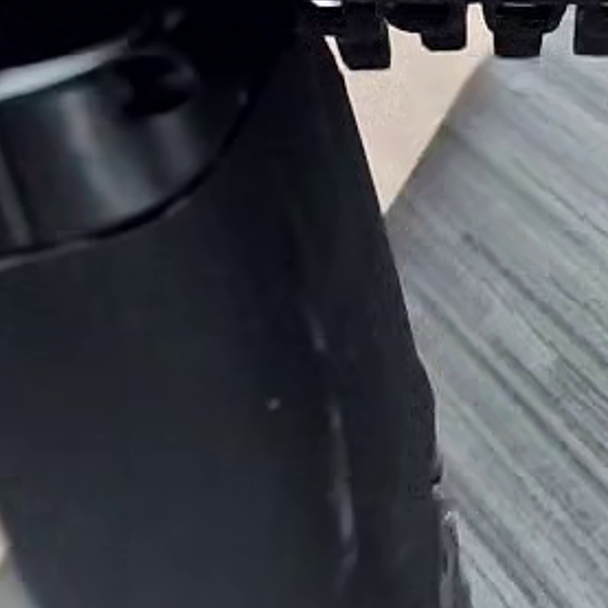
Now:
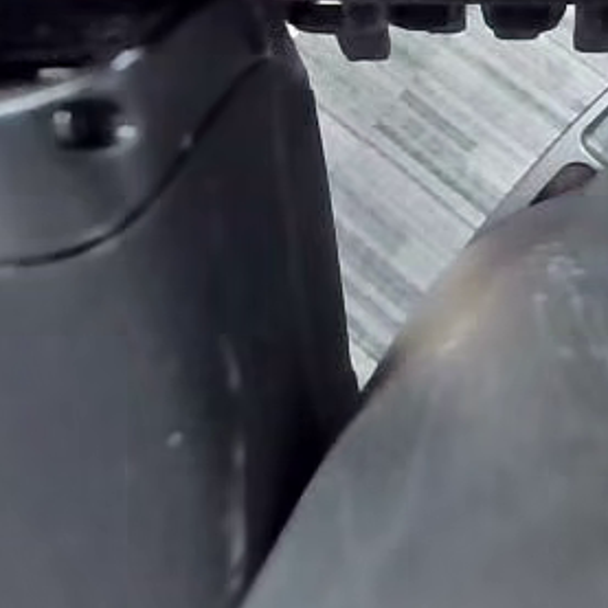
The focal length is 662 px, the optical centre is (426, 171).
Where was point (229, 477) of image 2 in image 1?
on the gripper
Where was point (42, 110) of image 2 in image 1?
moved
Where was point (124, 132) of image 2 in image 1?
moved
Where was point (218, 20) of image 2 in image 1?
on the gripper
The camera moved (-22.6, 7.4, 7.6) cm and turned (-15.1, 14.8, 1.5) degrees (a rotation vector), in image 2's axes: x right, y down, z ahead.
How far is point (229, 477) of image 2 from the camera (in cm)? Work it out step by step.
Same point in image 1: it moves with the camera, so can't triangulate
Depth: about 5.5 cm
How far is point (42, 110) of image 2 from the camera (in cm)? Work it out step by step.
Same point in image 1: it moved, so can't triangulate
Depth: about 4.4 cm
